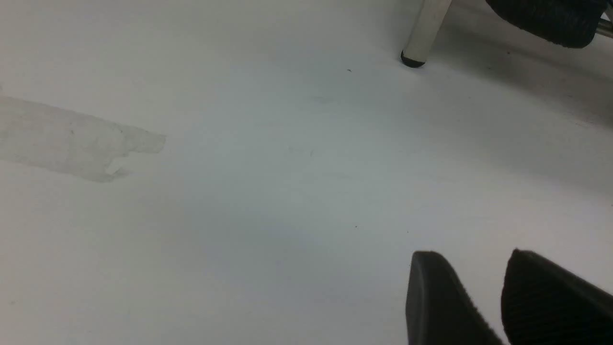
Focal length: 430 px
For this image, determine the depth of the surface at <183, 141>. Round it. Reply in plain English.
From where the picture was taken, the surface at <183, 141> is about 11 inches away.
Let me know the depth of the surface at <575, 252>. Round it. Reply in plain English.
Looking through the camera, the surface at <575, 252> is about 11 inches away.
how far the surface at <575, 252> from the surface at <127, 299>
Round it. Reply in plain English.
In the real scene, the surface at <575, 252> and the surface at <127, 299> are separated by 10 inches, point to point.
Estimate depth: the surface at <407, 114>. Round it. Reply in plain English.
The camera depth at the surface at <407, 114> is 13 inches.
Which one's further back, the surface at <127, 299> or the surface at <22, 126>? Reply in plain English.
Of the surface at <127, 299> and the surface at <22, 126>, the one farther from the camera is the surface at <22, 126>.
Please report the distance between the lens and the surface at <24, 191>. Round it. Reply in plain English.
The camera sees the surface at <24, 191> at a depth of 9 inches.
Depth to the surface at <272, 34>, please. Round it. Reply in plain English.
Looking through the camera, the surface at <272, 34> is about 14 inches away.
